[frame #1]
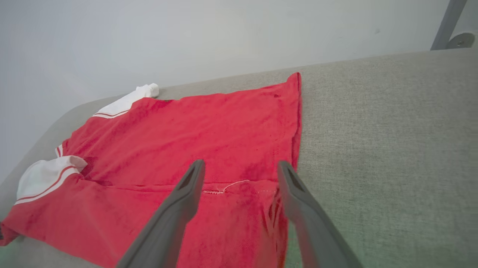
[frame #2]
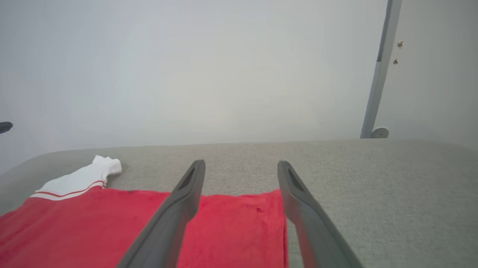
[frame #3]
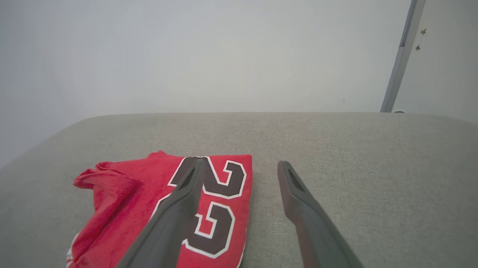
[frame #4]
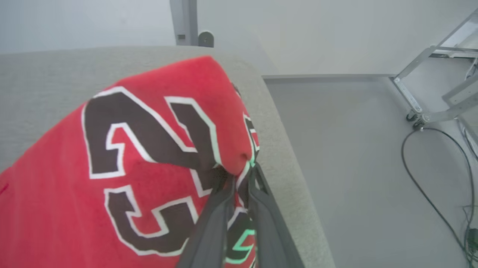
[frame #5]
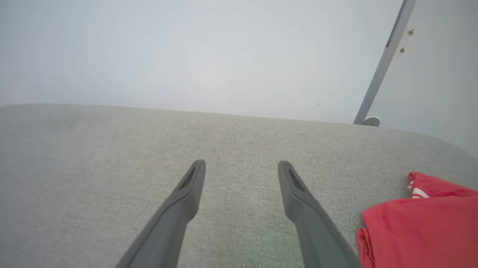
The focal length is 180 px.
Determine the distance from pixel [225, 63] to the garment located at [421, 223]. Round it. 43 cm
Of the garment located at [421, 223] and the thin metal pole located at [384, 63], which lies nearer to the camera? The garment
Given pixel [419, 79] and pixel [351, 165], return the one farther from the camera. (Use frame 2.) Pixel [419, 79]
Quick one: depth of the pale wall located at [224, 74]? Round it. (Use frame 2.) 46 cm
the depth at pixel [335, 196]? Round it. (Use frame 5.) 19 cm
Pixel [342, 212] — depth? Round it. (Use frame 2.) 20 cm
